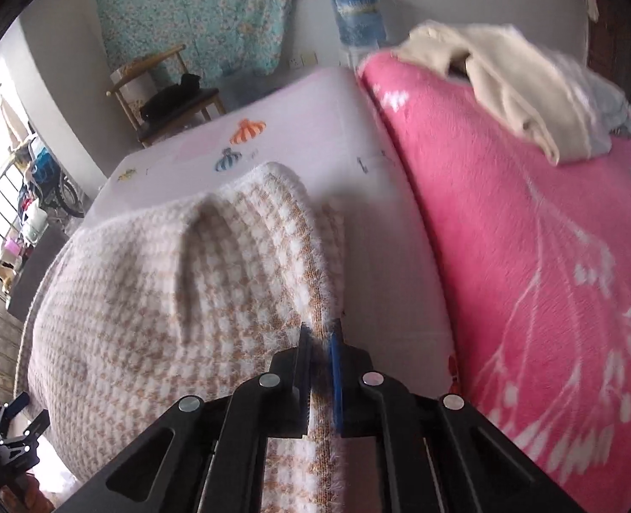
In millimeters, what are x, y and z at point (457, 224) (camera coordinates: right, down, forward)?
(94, -22, 157)

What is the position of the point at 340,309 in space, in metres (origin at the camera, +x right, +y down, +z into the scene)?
(0.012, 0.025, 0.125)

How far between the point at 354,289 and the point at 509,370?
0.10m

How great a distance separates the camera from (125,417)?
104mm

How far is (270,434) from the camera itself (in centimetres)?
6.2

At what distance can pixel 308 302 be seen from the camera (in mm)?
120

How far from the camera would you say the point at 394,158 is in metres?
0.21

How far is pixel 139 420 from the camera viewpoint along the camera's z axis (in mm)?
102

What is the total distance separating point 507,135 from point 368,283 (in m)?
0.19

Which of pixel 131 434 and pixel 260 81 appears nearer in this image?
pixel 131 434

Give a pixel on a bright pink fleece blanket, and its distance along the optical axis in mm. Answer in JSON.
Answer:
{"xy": [533, 262], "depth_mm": 114}

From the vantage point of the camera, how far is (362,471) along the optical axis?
0.294ft

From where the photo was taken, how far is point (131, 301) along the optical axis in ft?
0.48

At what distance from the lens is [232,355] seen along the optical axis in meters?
0.12

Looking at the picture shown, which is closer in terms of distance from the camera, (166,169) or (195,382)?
(195,382)

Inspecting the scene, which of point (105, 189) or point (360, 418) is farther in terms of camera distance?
point (105, 189)

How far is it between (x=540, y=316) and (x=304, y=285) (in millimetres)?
127
